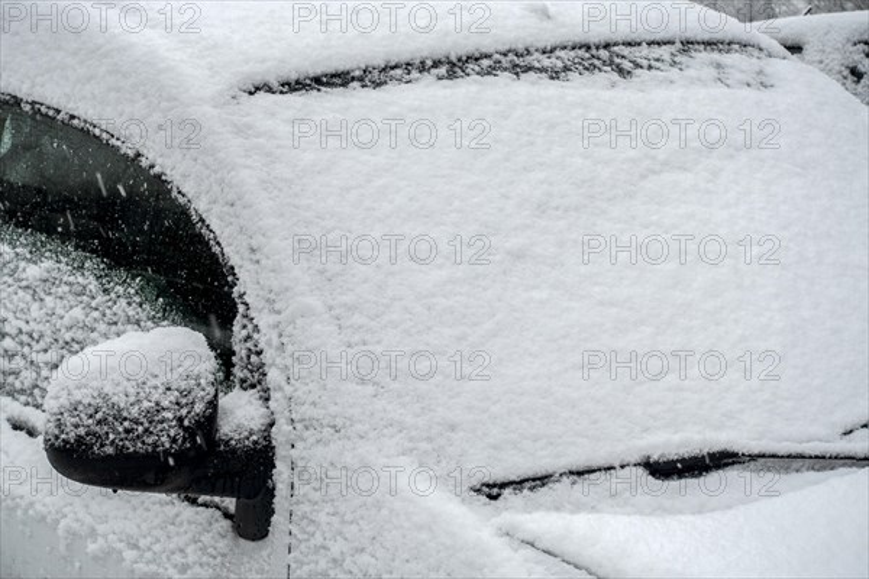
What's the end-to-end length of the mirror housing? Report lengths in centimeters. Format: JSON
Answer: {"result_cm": 25}
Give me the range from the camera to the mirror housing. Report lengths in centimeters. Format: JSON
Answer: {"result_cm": 129}
